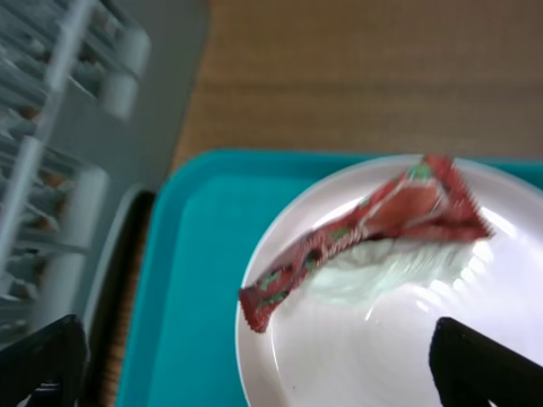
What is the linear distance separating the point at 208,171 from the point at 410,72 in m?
0.149

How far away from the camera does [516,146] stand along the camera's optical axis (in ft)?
0.697

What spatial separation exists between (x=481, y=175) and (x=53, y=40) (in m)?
0.242

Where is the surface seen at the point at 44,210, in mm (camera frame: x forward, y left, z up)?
(197, 126, -4)

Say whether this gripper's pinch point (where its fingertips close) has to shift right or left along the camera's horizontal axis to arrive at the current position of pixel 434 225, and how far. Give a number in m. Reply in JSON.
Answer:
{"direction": "right", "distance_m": 0.087}

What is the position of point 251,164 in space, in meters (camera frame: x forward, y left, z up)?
(0.245, 0.014, 0.026)

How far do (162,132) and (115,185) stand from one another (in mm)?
56

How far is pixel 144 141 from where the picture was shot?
254mm

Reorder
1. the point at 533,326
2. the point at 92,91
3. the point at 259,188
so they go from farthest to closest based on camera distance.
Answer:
the point at 259,188
the point at 92,91
the point at 533,326

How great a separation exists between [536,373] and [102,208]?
8.85 inches

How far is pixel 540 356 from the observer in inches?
7.09

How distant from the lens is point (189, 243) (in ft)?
0.841

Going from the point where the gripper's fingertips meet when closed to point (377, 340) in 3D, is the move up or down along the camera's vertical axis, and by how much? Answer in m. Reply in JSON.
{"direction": "down", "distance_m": 0.041}

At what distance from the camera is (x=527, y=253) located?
0.185 m

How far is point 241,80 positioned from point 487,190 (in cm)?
18.1

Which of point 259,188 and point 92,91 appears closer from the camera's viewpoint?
point 92,91

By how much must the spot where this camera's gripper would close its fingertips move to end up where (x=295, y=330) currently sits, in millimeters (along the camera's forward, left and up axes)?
(119, -18, -40)

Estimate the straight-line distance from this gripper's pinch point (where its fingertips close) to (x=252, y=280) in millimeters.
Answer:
122

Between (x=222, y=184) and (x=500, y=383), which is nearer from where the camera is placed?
(x=500, y=383)

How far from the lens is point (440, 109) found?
0.755 ft

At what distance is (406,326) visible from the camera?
0.200 meters

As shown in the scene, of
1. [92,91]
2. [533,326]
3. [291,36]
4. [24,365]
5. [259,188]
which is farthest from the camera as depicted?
[291,36]

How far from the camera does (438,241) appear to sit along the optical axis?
19.6cm

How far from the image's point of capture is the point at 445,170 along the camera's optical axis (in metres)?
0.194

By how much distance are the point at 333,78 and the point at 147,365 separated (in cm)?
23.3

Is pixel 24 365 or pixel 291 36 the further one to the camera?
pixel 291 36

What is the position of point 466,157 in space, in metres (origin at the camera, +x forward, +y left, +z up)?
(0.218, -0.114, 0.027)
